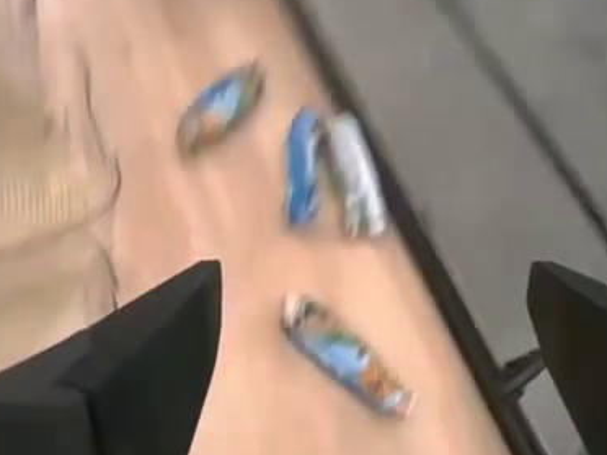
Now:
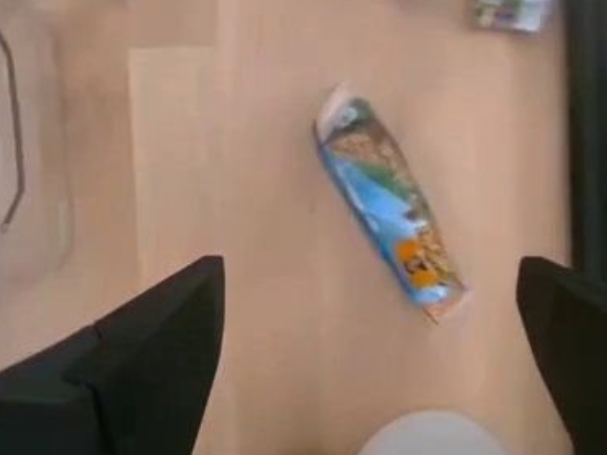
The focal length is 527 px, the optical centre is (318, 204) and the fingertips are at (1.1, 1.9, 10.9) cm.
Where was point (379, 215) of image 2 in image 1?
[341, 362]
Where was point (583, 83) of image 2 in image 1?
[423, 257]
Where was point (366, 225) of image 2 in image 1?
[335, 373]
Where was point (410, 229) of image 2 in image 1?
[363, 362]
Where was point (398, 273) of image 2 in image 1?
[366, 395]
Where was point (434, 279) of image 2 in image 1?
[389, 391]
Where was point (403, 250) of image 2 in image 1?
[365, 377]
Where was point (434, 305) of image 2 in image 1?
[397, 407]
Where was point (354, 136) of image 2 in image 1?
[310, 318]
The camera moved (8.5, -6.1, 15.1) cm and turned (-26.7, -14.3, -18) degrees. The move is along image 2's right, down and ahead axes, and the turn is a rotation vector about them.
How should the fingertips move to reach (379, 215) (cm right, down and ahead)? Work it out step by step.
In image 1: (341, 362)
Lens distortion: small
With the camera's turn undone = (341, 362) rotated by (26.7, 14.3, 18) degrees = (462, 136)
Disparity in x = 462 - 379 = 83 px
Pixels from centre = 462 - 318 = 144 px
Depth = (focal length · move right - pixels from centre · move ahead) / disparity = (527 · 8.5 - 144 · 15.1) / 83 = (4479.5 - 2174.4) / 83 = 2305.1 / 83 = 27.8 cm
Right of the camera = (x - centre x) · depth / focal length = (379 - 318) · 27.8 / 527 = 3.2 cm
Down from the camera = (y - centre y) · depth / focal length = (215 - 204) · 27.8 / 527 = 0.6 cm
From the fingertips = (right, down, depth) - fingertips = (3.2, 0.6, 27.8) - (1.1, 1.9, 10.9) = (2.1, -1.3, 16.9) cm
Between the fingers? no
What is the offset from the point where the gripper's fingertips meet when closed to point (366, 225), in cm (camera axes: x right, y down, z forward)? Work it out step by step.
In image 1: (335, 373)
Lens distortion: small
With the camera's turn undone = (335, 373) rotated by (26.7, 14.3, 18) degrees = (453, 143)
Disparity in x = 453 - 366 = 87 px
Pixels from centre = 453 - 318 = 135 px
Depth = (focal length · move right - pixels from centre · move ahead) / disparity = (527 · 8.5 - 135 · 15.1) / 87 = (4479.5 - 2038.5) / 87 = 2441 / 87 = 28.1 cm
Right of the camera = (x - centre x) · depth / focal length = (366 - 318) · 28.1 / 527 = 2.6 cm
Down from the camera = (y - centre y) · depth / focal length = (225 - 204) · 28.1 / 527 = 1.1 cm
From the fingertips = (right, down, depth) - fingertips = (2.6, 1.1, 28.1) - (1.1, 1.9, 10.9) = (1.5, -0.8, 17.2) cm
Between the fingers? no
